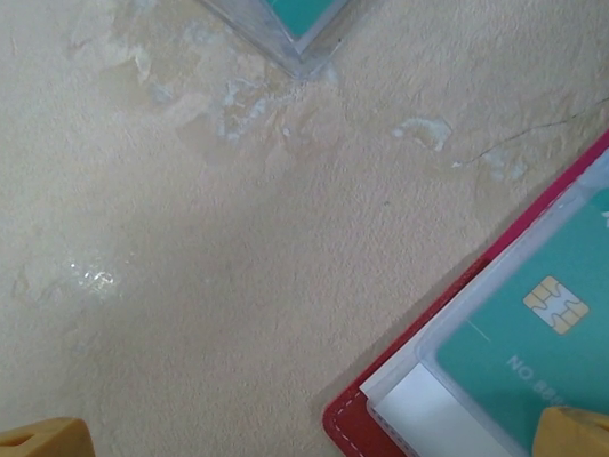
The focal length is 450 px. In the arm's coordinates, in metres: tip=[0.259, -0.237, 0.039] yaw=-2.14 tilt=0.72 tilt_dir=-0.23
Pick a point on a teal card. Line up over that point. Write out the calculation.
Teal card: pixel (575, 331)
Going straight down, the gripper lands at: (334, 419)
Offset right in the image ~ 0.057 m
Offset up in the image ~ 0.021 m
Image right, in the arm's axes = (cos(yaw), sin(yaw)) = (cos(-2.14), sin(-2.14)) = (-0.539, -0.842)
Image up, in the arm's axes = (-sin(yaw), cos(yaw)) = (0.842, -0.539)
Move = offset right * image right + offset up * image up = 0.057 * (-0.539, -0.842) + 0.021 * (0.842, -0.539) = (-0.013, -0.059) m
Goal = tip + move = (0.259, -0.237) + (-0.013, -0.059) = (0.246, -0.296) m
Length of the move = sqrt((-0.013)**2 + (-0.059)**2) = 0.060 m
Lined up to begin with (within 0.02 m)? 0.060 >= 0.02, so no
